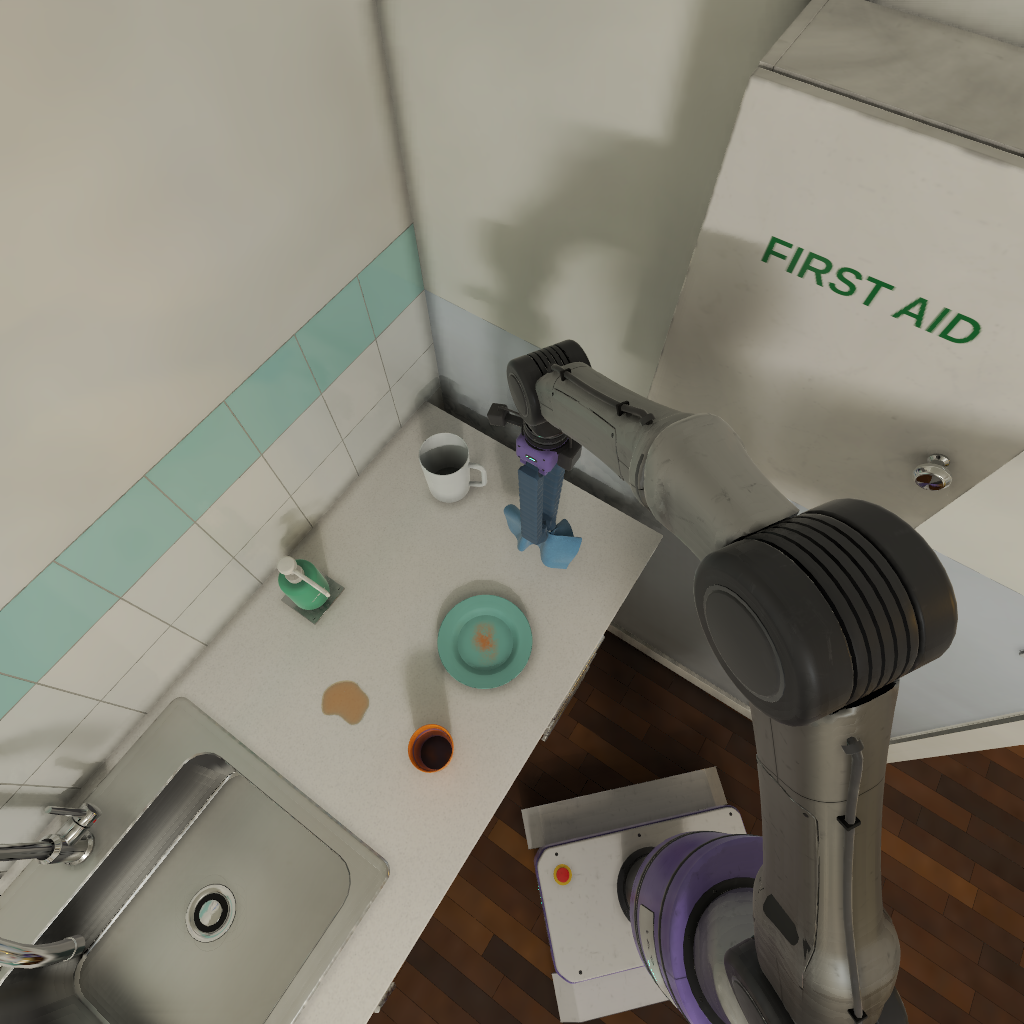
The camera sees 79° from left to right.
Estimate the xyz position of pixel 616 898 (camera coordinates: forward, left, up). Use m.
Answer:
(1.570, -0.266, -0.985)

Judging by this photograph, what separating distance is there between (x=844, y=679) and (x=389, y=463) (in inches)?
44.33

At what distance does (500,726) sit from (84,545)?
2.331ft

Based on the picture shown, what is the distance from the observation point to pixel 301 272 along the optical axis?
0.90 m

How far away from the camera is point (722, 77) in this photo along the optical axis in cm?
61.6

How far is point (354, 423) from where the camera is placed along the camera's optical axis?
1225 mm

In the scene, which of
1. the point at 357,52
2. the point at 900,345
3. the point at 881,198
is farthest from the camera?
the point at 357,52

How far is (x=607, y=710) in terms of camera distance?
6.568 feet

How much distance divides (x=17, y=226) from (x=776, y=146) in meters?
0.67

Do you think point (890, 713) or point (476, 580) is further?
point (476, 580)

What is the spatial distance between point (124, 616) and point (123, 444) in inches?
12.21

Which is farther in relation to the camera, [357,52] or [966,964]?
[966,964]

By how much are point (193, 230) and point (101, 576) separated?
49.0 centimetres

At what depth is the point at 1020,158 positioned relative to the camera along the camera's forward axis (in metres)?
0.42

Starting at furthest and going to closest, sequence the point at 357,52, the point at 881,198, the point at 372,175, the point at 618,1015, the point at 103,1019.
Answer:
1. the point at 618,1015
2. the point at 103,1019
3. the point at 372,175
4. the point at 357,52
5. the point at 881,198

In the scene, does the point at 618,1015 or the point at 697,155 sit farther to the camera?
the point at 618,1015

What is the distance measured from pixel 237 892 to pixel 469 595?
0.69m

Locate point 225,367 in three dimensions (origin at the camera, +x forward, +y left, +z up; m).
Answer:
(0.868, 0.404, 0.204)

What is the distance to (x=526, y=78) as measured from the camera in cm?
73.6

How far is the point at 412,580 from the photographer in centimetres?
123.8

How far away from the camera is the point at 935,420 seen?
60.2 cm

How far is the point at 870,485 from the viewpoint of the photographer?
717 mm

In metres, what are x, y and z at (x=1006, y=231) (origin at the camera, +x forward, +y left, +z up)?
(0.449, -0.360, 0.204)
